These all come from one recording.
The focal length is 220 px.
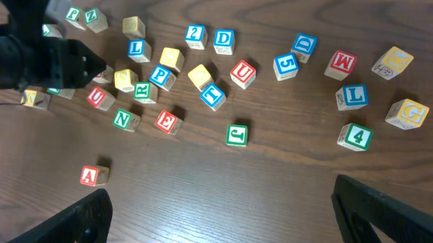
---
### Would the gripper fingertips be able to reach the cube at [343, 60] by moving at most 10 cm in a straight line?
no

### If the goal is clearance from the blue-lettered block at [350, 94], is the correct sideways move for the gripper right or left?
left

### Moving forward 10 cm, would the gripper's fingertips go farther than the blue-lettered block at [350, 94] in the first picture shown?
no

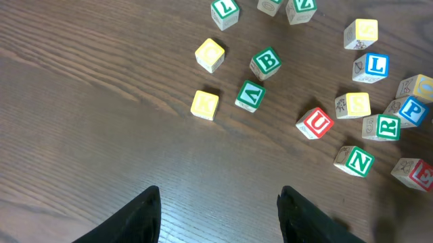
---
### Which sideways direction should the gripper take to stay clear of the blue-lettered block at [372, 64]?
left

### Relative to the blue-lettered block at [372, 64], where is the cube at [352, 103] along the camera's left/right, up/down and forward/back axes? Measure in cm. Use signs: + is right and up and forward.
(-3.0, -5.3, -0.6)

